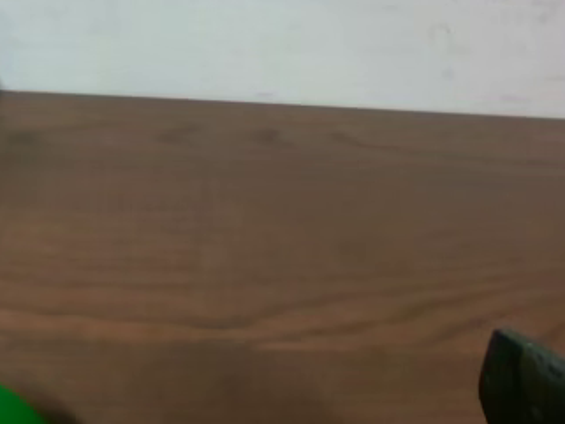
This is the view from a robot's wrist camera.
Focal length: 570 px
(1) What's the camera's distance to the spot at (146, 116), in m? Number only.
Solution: 0.548
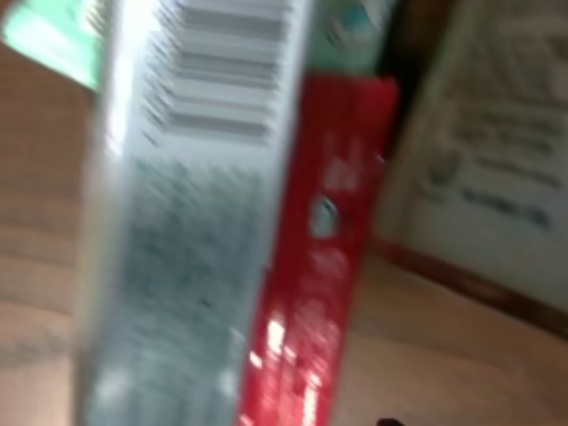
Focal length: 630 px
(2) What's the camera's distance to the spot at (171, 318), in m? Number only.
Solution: 0.093
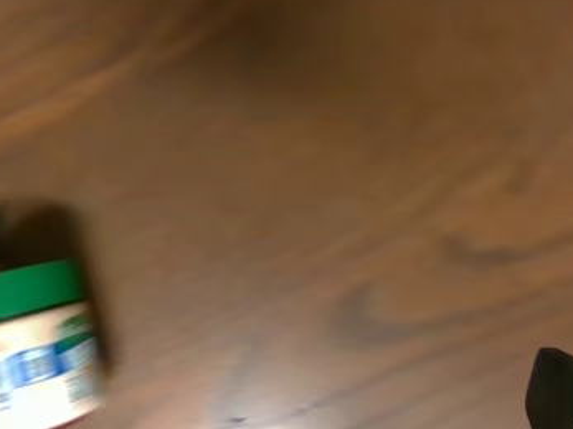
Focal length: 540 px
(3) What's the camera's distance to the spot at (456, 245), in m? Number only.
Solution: 0.328
